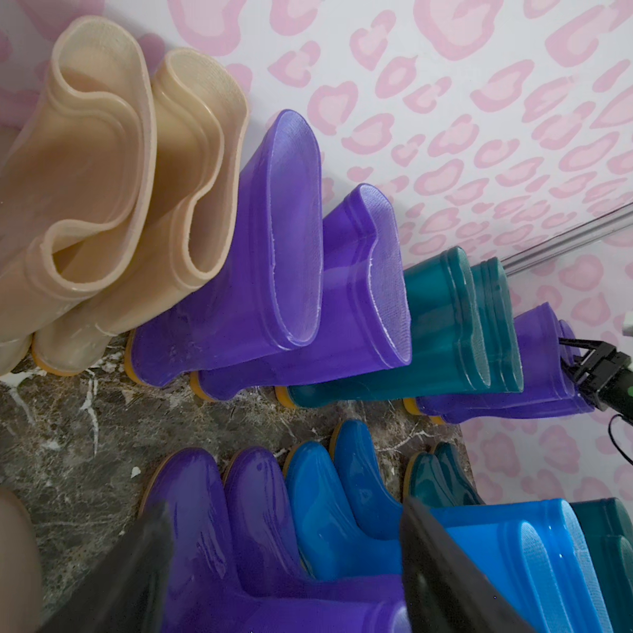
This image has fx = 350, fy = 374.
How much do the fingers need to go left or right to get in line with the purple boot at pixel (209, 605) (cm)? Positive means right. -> -6.1
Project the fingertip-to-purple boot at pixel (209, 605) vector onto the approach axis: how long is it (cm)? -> 9.6
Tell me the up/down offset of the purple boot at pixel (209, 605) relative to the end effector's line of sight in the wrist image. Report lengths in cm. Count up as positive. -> -24.2
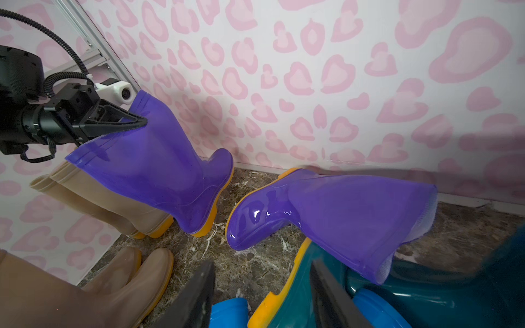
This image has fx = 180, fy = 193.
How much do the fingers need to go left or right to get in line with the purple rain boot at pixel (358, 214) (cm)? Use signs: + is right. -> +13.3
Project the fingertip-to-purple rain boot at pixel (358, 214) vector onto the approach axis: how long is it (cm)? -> 13.5
